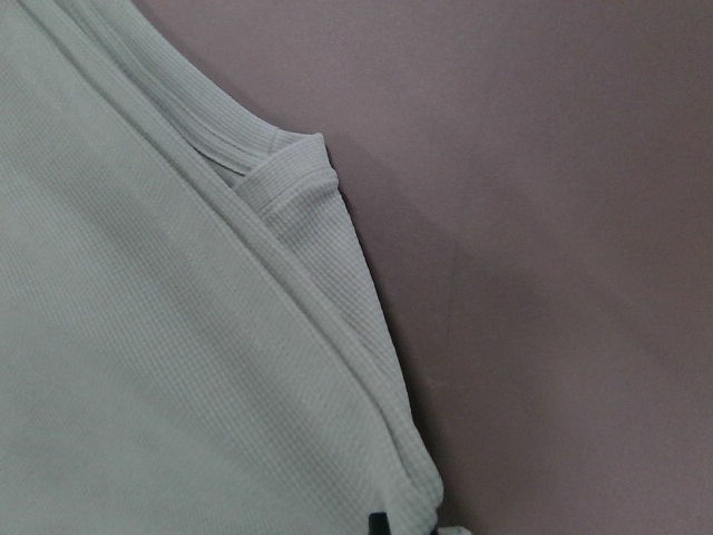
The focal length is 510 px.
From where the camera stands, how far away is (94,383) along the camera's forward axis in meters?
0.223

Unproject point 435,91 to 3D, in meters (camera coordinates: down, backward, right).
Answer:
(-0.071, -0.210, 0.031)

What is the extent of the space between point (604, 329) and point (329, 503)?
122 millimetres

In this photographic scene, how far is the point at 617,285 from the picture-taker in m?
0.198

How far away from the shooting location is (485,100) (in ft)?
0.677

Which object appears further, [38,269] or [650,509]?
[38,269]

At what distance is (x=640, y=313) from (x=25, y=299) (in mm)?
260

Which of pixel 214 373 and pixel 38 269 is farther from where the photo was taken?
pixel 38 269

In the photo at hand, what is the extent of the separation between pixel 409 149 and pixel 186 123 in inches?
3.89

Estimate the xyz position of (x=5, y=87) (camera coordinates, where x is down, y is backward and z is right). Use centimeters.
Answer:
(-8.4, -24.1, -16.6)

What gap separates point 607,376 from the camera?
19.9 centimetres

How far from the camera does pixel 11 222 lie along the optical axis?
0.766 ft

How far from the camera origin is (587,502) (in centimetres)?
20.1

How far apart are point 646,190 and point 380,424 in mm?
134

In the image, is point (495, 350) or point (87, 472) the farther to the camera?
point (87, 472)

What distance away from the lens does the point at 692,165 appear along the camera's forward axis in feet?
0.640

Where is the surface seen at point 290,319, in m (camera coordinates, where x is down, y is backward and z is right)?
(0.020, -0.195, -0.026)

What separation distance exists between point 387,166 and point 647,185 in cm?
10.1

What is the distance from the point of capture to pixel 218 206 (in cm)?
21.0

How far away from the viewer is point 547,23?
20.3 cm

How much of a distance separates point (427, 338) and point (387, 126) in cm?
8.9
